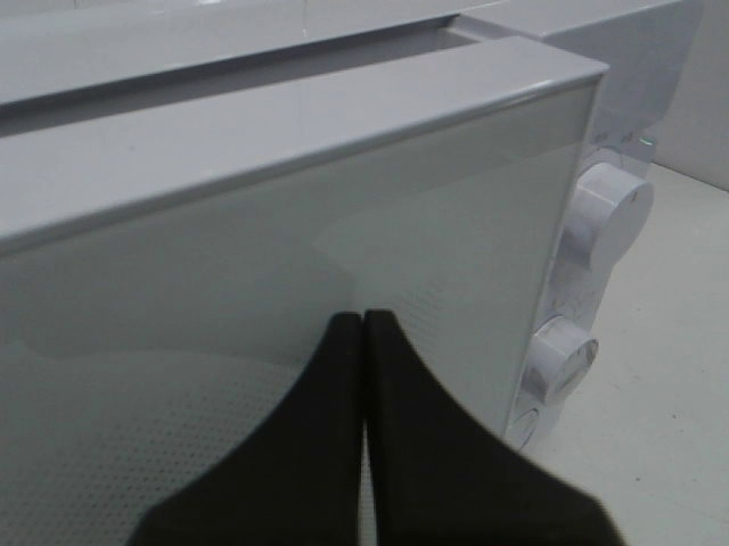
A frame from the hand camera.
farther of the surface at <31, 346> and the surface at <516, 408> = The surface at <516, 408>
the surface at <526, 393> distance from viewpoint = 8.7 inches
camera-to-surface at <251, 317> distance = 4.2 inches
